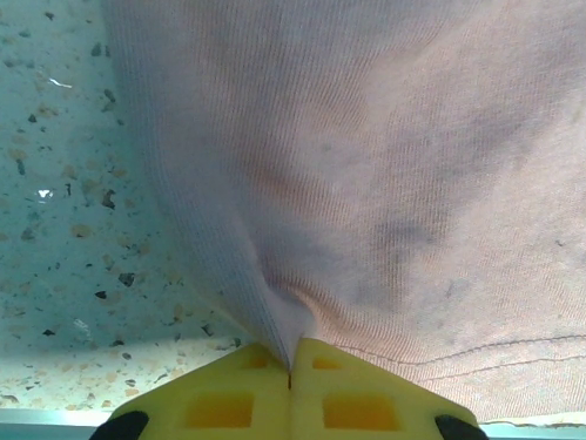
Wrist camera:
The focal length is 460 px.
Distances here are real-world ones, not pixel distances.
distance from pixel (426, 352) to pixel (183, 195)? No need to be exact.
7 cm.
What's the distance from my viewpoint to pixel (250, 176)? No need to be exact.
9 cm.
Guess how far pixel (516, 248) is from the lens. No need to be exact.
11 cm.
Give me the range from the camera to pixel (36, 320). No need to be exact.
9 cm.
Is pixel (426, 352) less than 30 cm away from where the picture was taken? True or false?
True.
